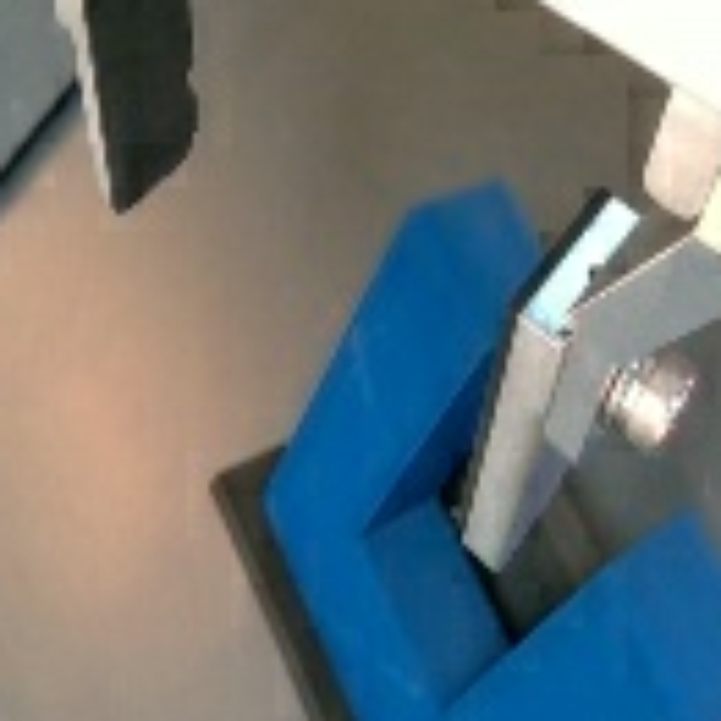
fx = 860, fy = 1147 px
Q1. Checking: how far is point column 261, row 244 from my camera right now (metres)? Just the number.
A1. 0.309

Q2. Camera distance of point column 244, row 558 (metres)? Just the number.
A2. 0.254

Q3. Report the point-to-point distance between point column 101, row 503 and point column 459, row 173. (in metres) Just the number.
A3. 0.157

Q4. which of point column 101, row 503 and point column 487, row 206 does the camera see from farther away
A4. point column 101, row 503

Q5. Which is more close to camera, point column 663, row 96 or point column 498, row 305?
A5. point column 498, row 305

Q6. How far does point column 459, row 173 lie from the point of view of this shot (metres)? Just the number.
A6. 0.289

